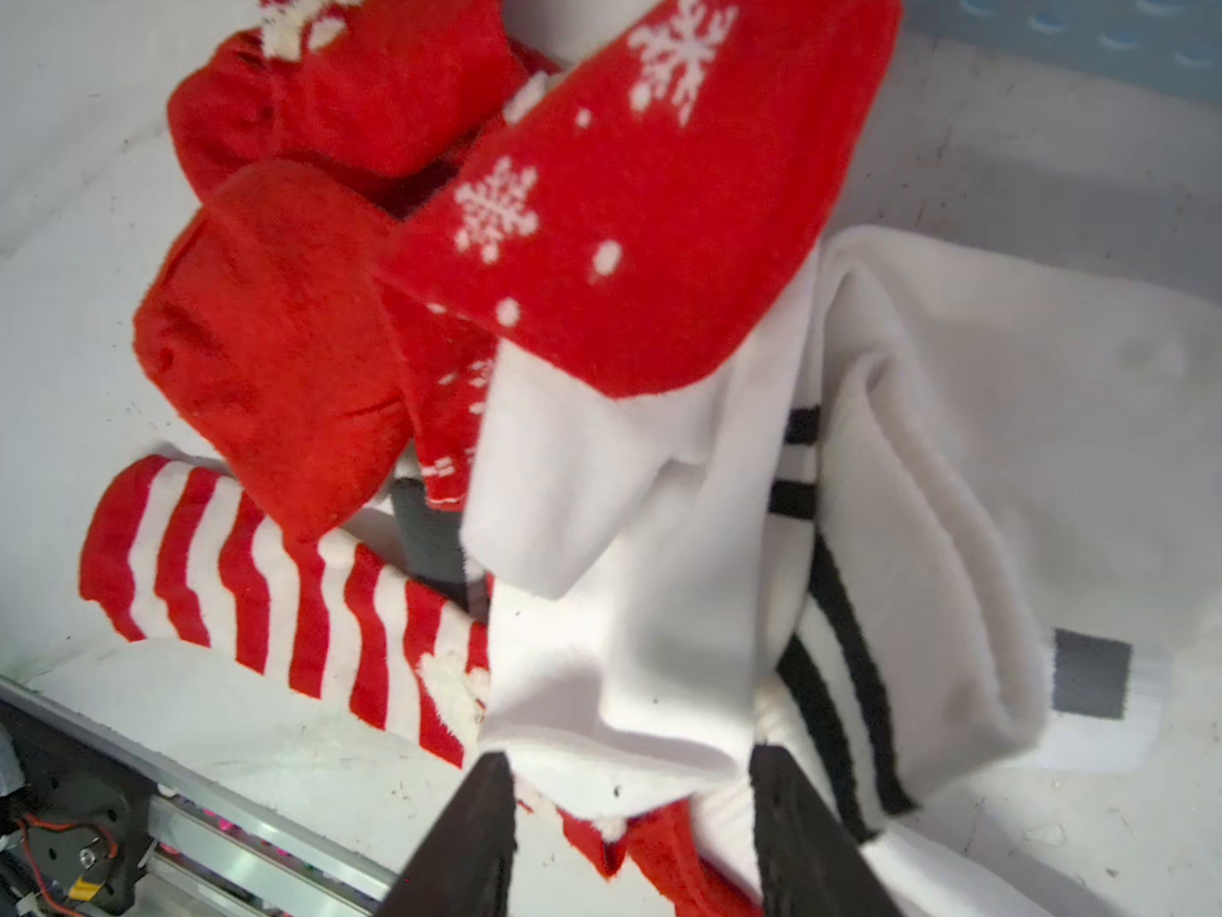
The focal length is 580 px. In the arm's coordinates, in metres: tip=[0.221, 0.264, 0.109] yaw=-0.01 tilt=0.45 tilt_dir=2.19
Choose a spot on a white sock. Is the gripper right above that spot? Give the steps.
White sock: pixel (624, 665)
Going straight down, the gripper lands at: (665, 705)
Gap right in the picture: about -0.008 m
Gap up in the picture: about 0.007 m
Picture right, in the arm's axes = (cos(yaw), sin(yaw)) = (cos(-0.01), sin(-0.01)) = (1.000, -0.010)
Picture up, in the arm's axes = (-sin(yaw), cos(yaw)) = (0.010, 1.000)
Move = gap right * picture right + gap up * picture up = -0.008 * (1.000, -0.010) + 0.007 * (0.010, 1.000) = (-0.008, 0.007) m
Goal = tip + move = (0.221, 0.264) + (-0.008, 0.007) = (0.213, 0.271) m
Distance to move = sqrt((-0.008)^2 + 0.007^2) = 0.011 m
Lined up (within 0.02 m)? 0.011 < 0.02, so yes
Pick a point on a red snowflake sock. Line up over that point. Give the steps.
Red snowflake sock: pixel (624, 225)
Going straight down, the gripper lands at: (665, 705)
Gap right in the picture: about -0.004 m
Gap up in the picture: about 0.085 m
Picture right, in the arm's axes = (cos(yaw), sin(yaw)) = (cos(-0.01), sin(-0.01)) = (1.000, -0.010)
Picture up, in the arm's axes = (-sin(yaw), cos(yaw)) = (0.010, 1.000)
Move = gap right * picture right + gap up * picture up = -0.004 * (1.000, -0.010) + 0.085 * (0.010, 1.000) = (-0.003, 0.085) m
Goal = tip + move = (0.221, 0.264) + (-0.003, 0.085) = (0.218, 0.349) m
Distance to move = sqrt((-0.003)^2 + 0.085^2) = 0.085 m
Lined up before moving (within 0.02 m)? 0.085 >= 0.02, so no
